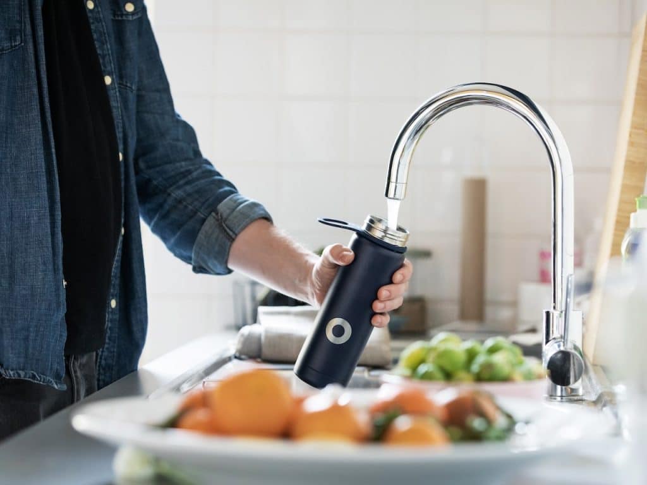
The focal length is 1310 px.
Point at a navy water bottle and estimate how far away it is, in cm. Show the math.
Location: (351, 303)
Edge pixels: (315, 386), (385, 220)
Size in the image = sqrt((385 - 315)^2 + (386 - 220)^2) = 180 px
Physical size: about 22.5 cm
Distance = focal length * physical size / size in the image = 1310 * 22.5 / 180 = 163.8 cm
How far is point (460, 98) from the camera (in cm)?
167.3
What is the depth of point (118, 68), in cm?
212.7
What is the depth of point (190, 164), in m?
2.200
